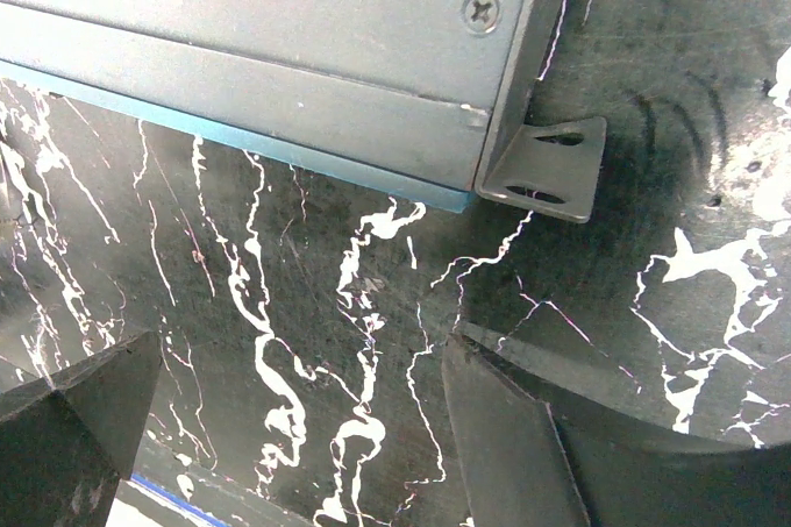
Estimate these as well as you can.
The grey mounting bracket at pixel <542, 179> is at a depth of 10 cm.
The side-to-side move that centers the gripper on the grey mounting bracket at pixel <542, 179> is 5 cm right.
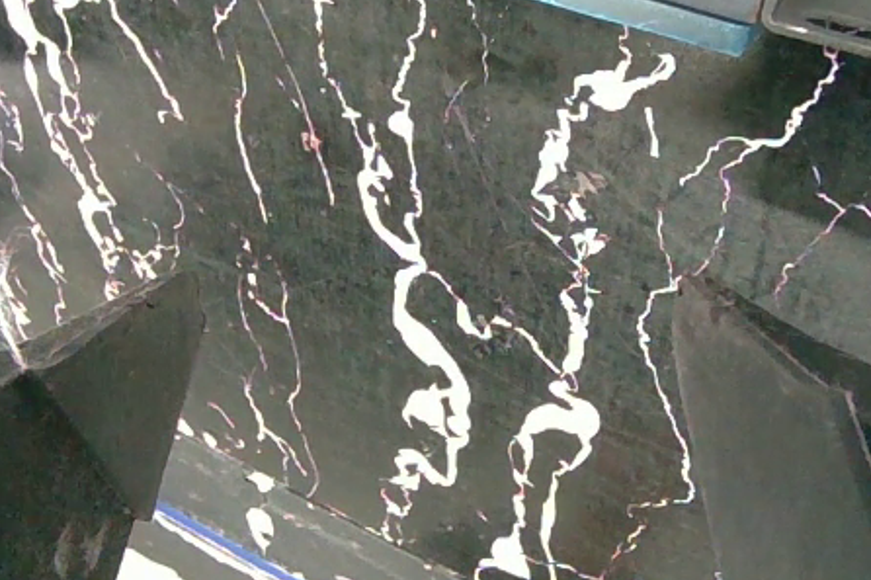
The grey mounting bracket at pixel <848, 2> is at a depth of 11 cm.
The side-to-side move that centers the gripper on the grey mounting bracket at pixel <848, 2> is 6 cm right.
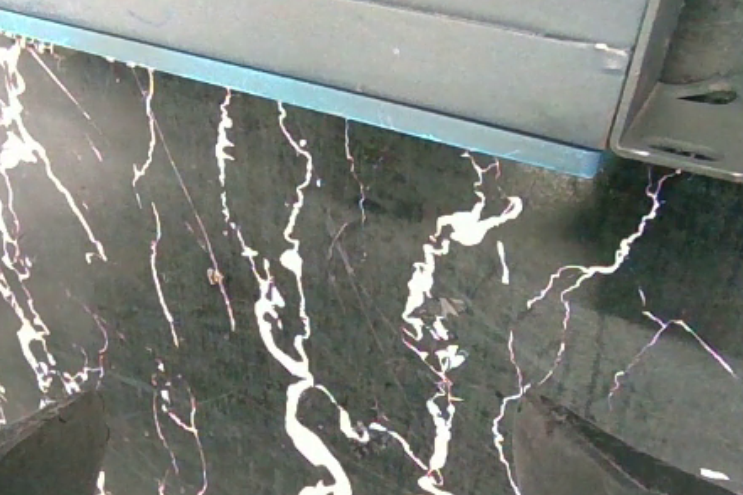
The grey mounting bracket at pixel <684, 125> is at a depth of 12 cm.
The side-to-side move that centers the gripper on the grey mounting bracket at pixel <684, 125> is 7 cm right.
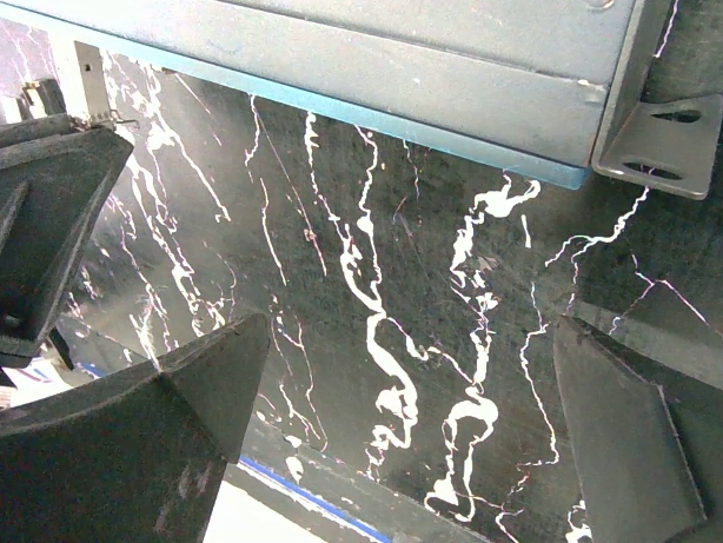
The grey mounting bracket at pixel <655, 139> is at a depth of 10 cm.
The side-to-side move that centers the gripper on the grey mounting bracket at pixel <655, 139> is 5 cm right.
